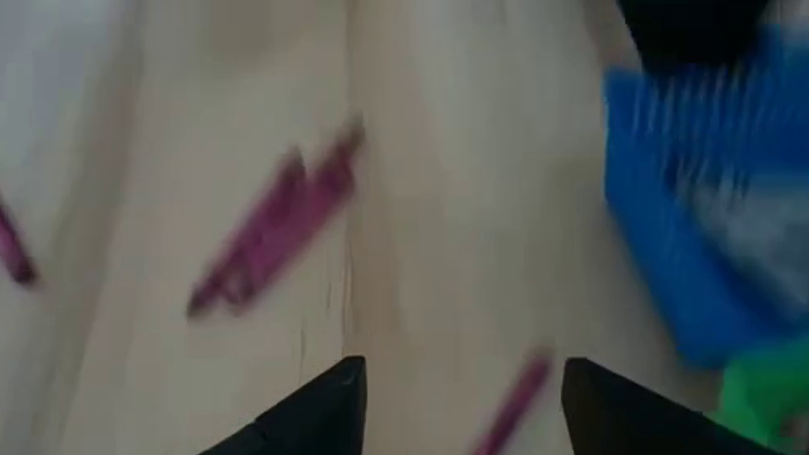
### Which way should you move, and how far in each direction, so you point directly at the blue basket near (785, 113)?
5.7 inches to the right, then 2.1 inches up

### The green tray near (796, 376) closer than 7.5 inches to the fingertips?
yes

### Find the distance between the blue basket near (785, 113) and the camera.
about 8.8 inches

